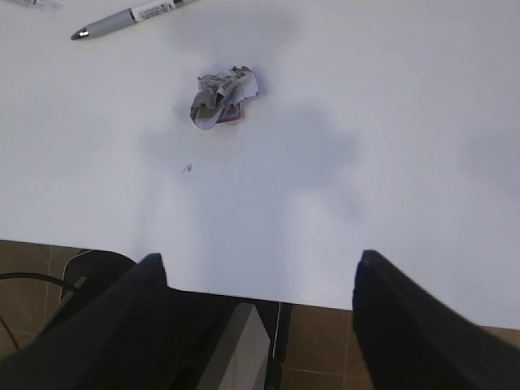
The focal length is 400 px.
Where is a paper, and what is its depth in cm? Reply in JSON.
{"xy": [223, 89], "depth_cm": 29.0}
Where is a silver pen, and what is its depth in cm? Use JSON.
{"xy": [127, 18], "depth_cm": 32.0}
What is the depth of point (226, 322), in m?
0.816
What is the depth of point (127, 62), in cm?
32.9
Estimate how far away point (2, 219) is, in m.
0.337
